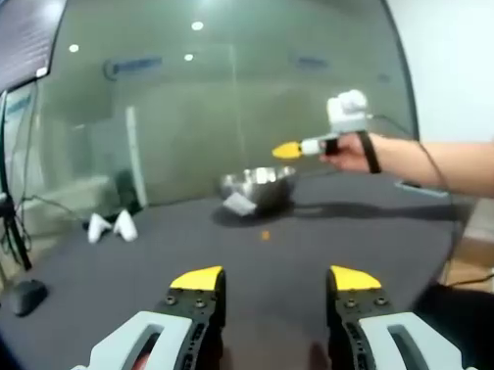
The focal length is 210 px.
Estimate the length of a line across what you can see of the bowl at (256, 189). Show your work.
Physical span ≈ 15.1 cm
Edge pixels: (222, 196), (292, 186)
Apparent span = √((292 − 222)² + (196 − 186)²) = 71 px
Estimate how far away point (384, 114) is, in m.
1.245
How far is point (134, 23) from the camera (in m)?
0.530
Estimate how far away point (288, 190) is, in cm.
45.4
